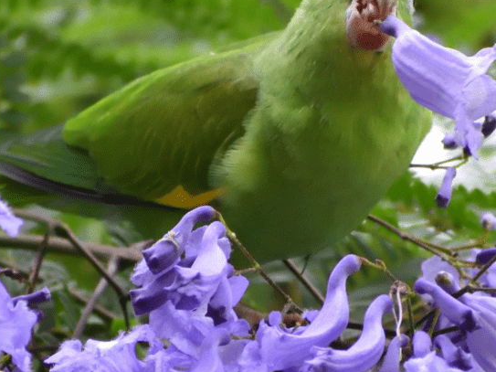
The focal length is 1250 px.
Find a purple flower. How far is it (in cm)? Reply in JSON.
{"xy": [189, 271], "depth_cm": 36.9}
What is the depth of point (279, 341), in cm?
36.4
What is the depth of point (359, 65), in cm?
47.8
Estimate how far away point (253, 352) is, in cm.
36.7
